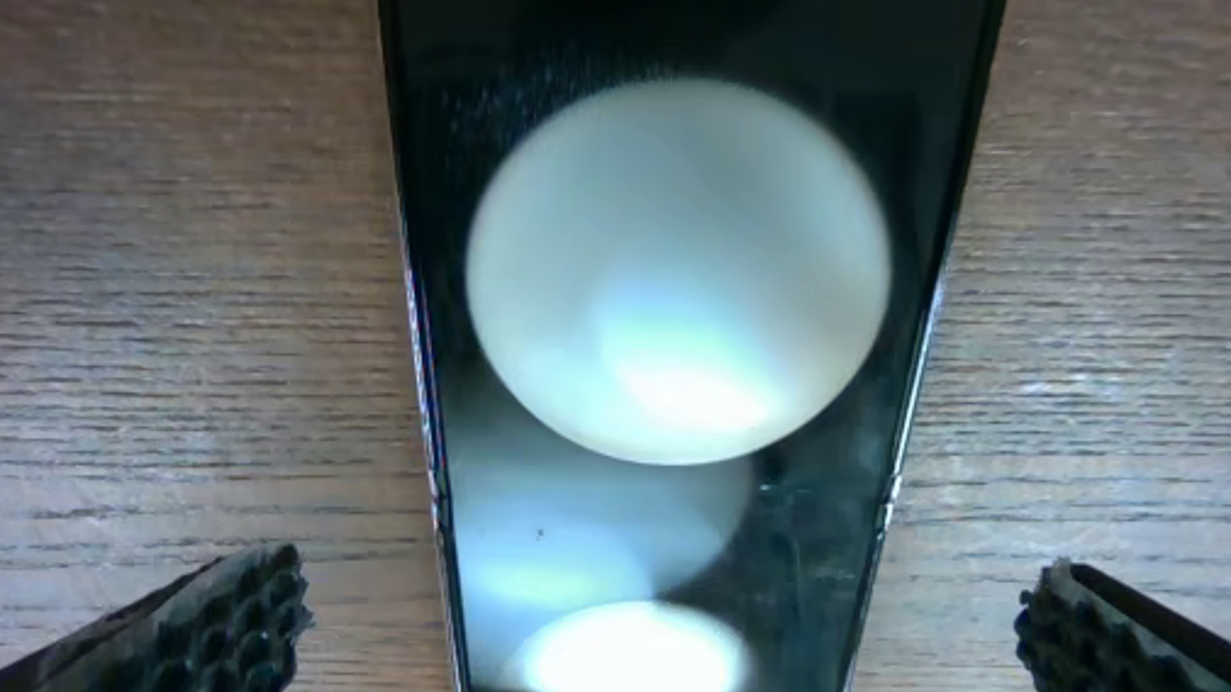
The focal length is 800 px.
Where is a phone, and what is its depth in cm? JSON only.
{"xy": [688, 59], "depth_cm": 9.0}
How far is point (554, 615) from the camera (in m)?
0.134
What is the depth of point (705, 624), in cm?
13.7
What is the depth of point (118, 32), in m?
0.095
